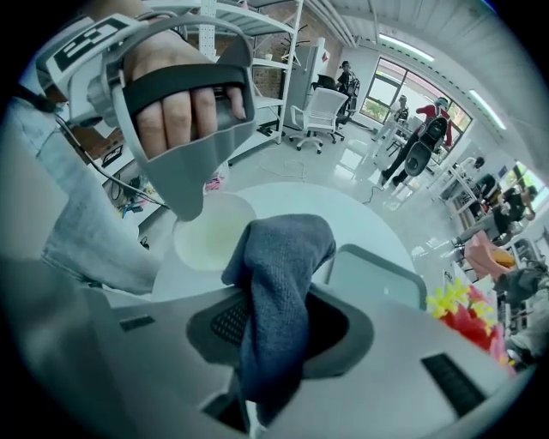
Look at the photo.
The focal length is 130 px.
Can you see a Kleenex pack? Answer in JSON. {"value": false}
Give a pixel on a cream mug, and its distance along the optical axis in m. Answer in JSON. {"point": null, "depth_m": null}
